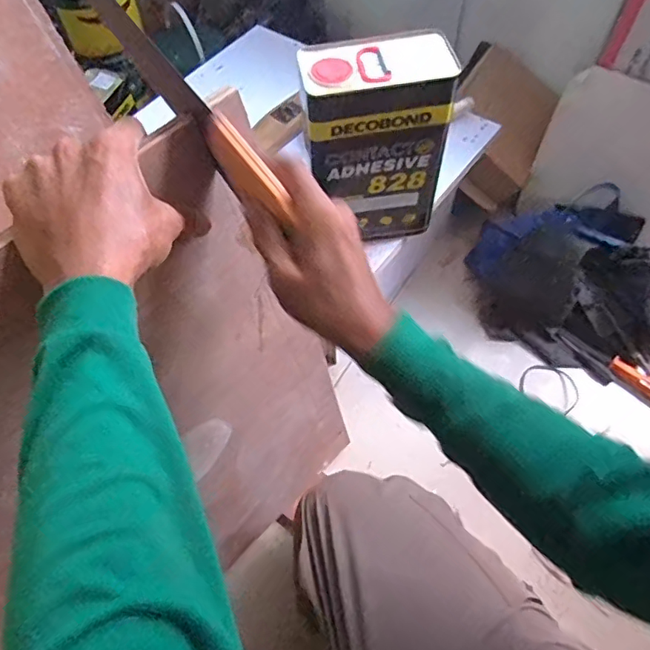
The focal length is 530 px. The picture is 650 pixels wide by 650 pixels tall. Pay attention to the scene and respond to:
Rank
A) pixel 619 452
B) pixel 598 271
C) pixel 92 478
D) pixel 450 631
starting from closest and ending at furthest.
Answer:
pixel 92 478 → pixel 619 452 → pixel 450 631 → pixel 598 271

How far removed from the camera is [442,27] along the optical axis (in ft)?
6.63

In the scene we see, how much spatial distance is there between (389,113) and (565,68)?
1664 mm

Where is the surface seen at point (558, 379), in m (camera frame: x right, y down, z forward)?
(0.416, 0.097, 0.950)

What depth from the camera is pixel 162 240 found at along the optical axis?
0.36 meters

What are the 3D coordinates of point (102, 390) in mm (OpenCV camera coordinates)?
(-117, 34, 272)

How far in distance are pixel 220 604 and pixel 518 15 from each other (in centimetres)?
211.4

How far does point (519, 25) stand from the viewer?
1.90 metres

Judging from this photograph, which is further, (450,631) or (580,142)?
(580,142)

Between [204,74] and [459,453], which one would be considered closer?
[459,453]

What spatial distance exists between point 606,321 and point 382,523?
0.60 m

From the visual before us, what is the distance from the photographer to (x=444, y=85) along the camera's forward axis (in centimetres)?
56.6

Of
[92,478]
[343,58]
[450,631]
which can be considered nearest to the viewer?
[92,478]

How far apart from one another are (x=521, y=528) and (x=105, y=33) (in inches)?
44.62

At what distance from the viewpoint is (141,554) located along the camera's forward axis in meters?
0.25

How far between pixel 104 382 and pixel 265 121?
2.275ft

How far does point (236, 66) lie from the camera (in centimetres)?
100.9

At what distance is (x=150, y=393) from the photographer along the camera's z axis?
0.968 ft

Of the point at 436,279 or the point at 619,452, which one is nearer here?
the point at 619,452

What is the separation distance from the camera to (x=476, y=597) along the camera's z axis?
52.7 centimetres

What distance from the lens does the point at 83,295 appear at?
293 millimetres

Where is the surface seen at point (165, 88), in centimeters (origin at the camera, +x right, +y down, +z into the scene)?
(-12.4, -18.3, 40.7)

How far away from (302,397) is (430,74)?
0.42 metres
